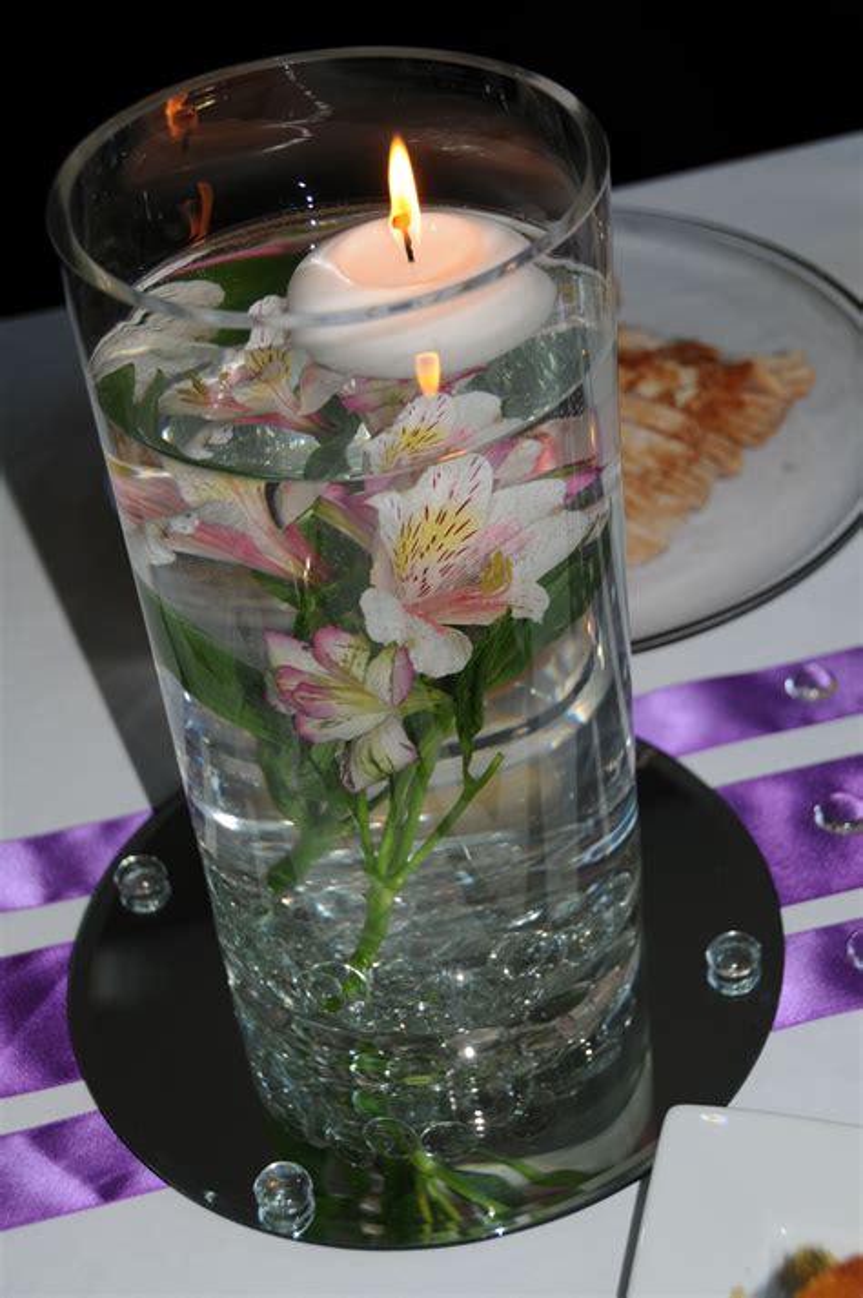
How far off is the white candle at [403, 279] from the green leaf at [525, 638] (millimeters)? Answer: 84 mm
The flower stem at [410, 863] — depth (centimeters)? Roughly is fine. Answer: 67 cm
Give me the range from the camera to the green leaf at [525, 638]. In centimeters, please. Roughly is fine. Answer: 65 cm
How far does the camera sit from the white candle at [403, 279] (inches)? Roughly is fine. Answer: 26 in
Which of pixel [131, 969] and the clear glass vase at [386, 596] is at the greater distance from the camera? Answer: pixel [131, 969]
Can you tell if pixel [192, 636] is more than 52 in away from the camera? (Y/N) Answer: N
